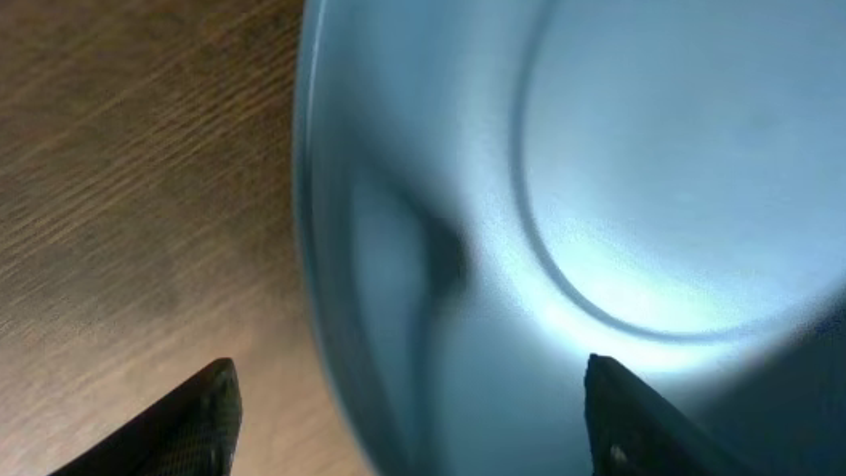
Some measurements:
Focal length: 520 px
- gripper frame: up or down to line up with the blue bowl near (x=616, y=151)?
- Up.
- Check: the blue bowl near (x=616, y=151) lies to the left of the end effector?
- No
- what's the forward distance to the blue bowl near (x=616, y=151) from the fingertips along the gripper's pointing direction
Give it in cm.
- Approx. 3.5 centimeters.
